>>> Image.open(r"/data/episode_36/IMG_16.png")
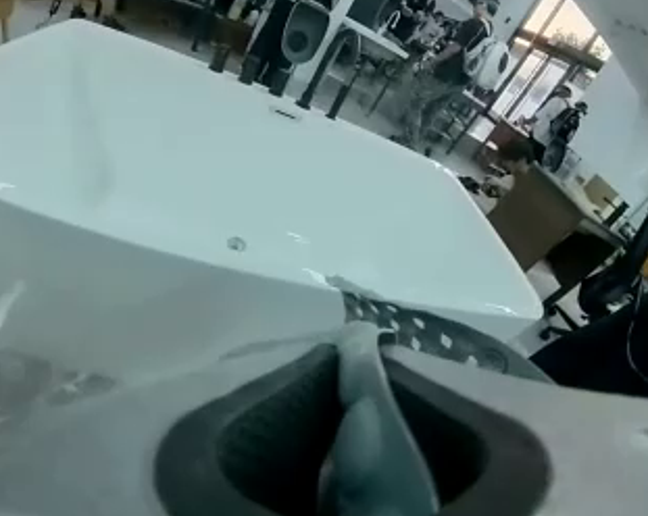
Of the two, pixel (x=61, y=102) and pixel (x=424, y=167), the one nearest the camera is pixel (x=61, y=102).
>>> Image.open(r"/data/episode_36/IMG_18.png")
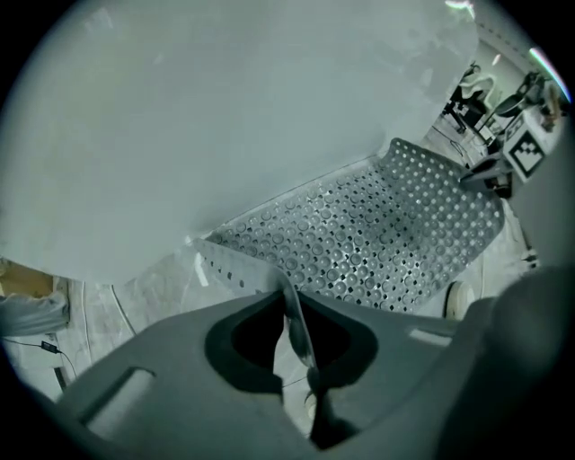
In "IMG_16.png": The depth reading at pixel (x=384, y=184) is 106.8 centimetres.
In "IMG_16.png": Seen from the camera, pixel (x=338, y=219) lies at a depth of 112.2 centimetres.
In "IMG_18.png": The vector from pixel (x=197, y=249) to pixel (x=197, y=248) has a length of 0.2 centimetres.
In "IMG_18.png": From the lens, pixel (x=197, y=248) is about 26.7 centimetres away.
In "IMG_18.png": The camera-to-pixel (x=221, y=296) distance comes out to 23.4 centimetres.
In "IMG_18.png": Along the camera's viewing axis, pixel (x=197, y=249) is 26.6 centimetres out.
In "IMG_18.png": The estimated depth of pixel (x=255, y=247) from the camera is 25.1 centimetres.
